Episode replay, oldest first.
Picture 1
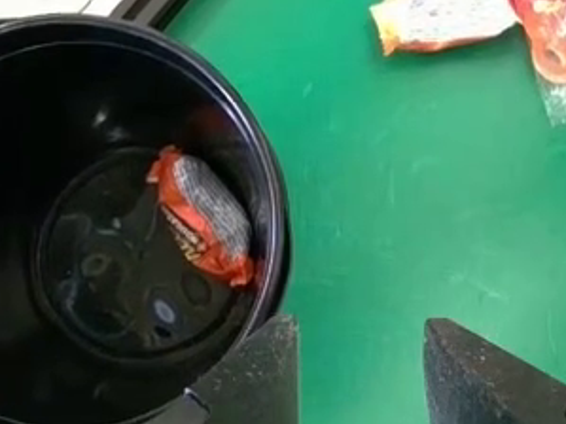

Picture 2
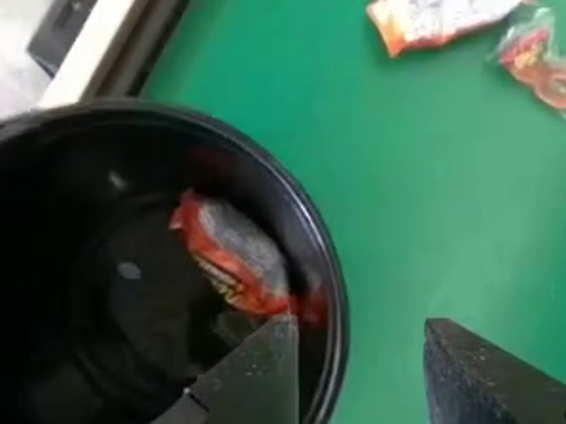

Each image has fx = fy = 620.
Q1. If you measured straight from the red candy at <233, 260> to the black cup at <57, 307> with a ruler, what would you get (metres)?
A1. The actual distance between the red candy at <233, 260> and the black cup at <57, 307> is close to 0.090 m.

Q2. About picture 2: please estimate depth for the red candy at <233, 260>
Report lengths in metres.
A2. The red candy at <233, 260> is at a depth of 0.287 m.

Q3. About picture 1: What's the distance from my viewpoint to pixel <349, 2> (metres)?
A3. The depth of pixel <349, 2> is 0.339 m.

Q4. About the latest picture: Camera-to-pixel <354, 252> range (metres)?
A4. Along the camera's viewing axis, pixel <354, 252> is 0.314 m out.

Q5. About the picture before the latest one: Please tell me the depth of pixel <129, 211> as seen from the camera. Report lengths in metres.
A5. The camera sees pixel <129, 211> at a depth of 0.316 m.

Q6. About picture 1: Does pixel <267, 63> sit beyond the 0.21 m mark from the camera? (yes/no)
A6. yes

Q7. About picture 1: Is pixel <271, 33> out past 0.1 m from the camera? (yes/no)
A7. yes

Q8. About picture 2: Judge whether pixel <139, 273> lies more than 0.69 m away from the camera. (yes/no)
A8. no

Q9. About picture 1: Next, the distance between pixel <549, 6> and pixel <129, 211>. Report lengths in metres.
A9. The distance of pixel <549, 6> from pixel <129, 211> is about 0.246 m.

